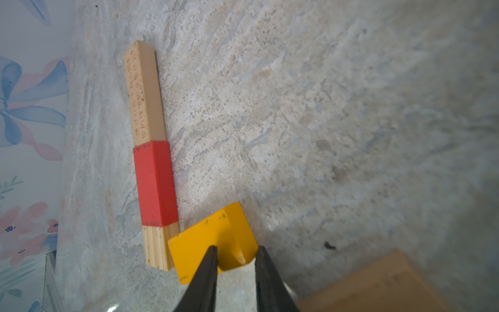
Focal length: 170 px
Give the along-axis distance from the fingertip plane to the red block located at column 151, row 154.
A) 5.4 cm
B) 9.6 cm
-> A
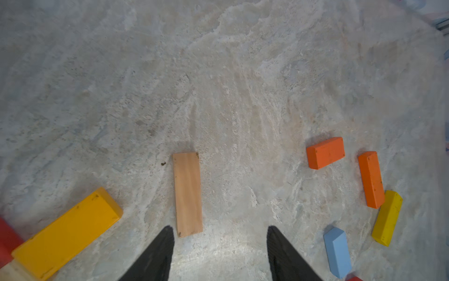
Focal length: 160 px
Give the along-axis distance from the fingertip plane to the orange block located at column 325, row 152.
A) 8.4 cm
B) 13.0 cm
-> B
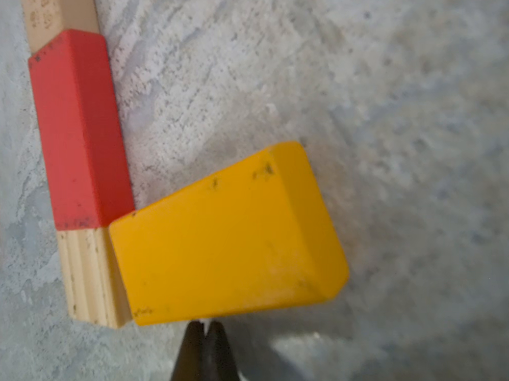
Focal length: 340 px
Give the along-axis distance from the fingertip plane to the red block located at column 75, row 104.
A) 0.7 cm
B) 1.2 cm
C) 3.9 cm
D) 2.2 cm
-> C
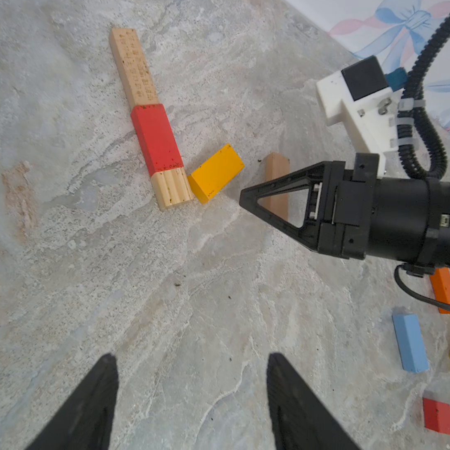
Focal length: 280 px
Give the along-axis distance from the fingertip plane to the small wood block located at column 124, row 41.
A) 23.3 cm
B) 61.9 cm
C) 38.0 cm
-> A
